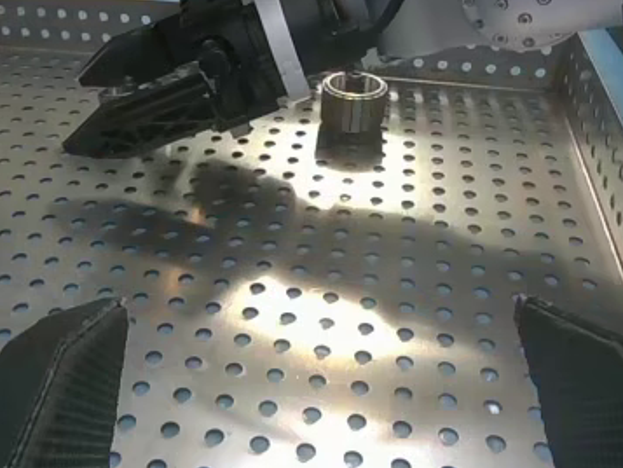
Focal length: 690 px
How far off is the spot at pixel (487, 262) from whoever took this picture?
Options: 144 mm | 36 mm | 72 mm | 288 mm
288 mm
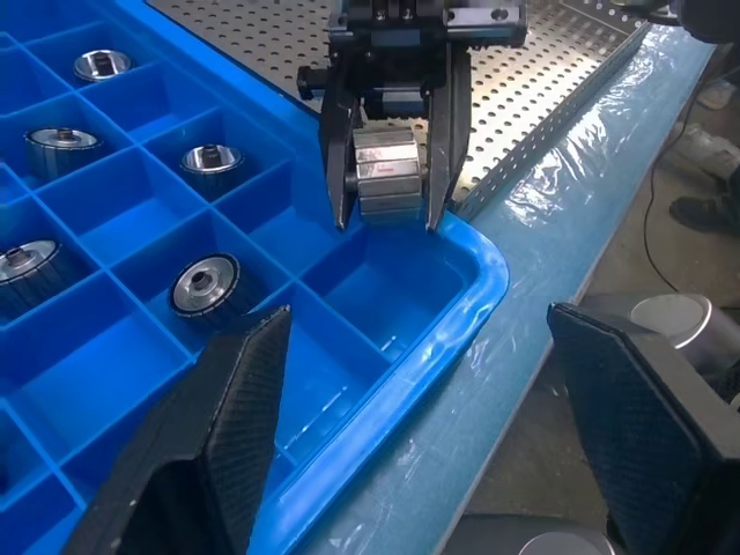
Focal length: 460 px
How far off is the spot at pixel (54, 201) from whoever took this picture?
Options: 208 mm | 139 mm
208 mm
